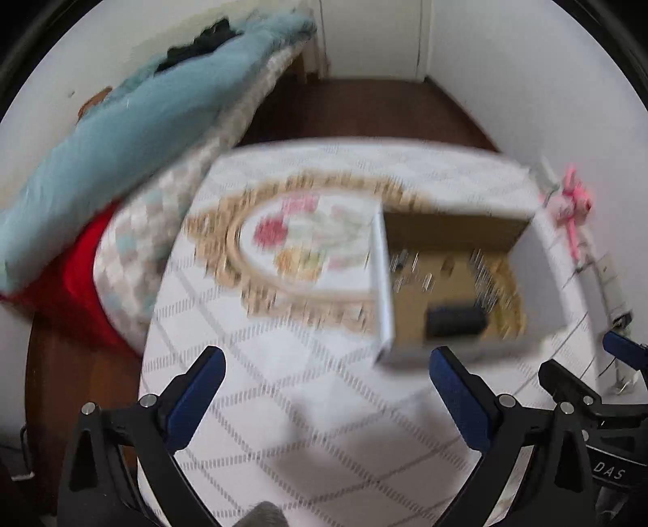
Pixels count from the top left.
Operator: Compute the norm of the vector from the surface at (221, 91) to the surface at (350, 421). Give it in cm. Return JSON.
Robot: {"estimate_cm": 59.9}
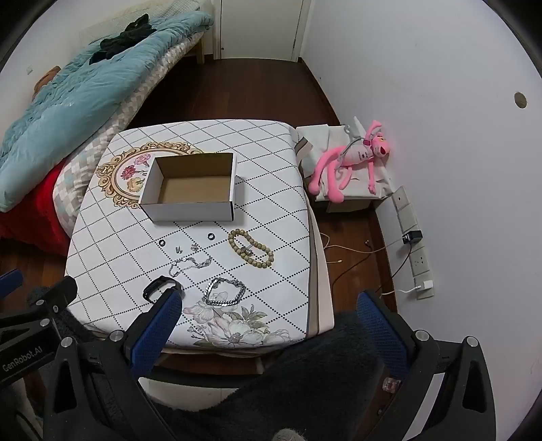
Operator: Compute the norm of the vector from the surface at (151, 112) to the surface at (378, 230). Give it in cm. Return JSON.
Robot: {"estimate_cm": 163.8}
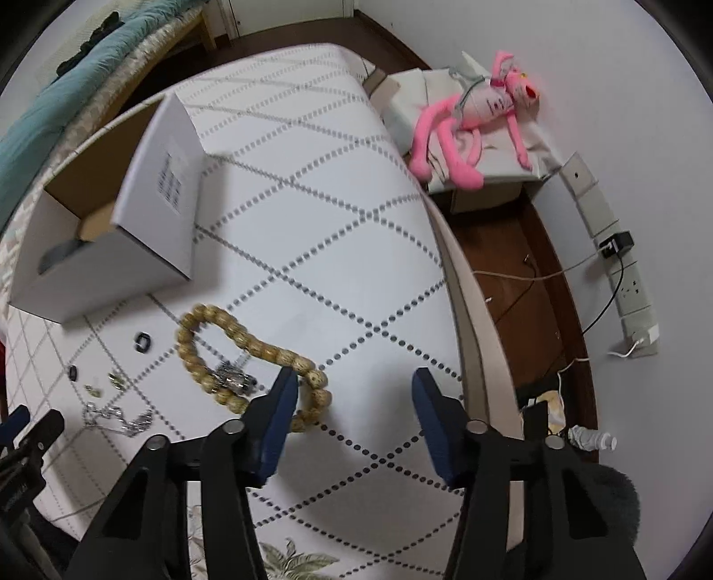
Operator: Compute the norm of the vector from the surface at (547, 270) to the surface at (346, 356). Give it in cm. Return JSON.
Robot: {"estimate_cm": 67.6}
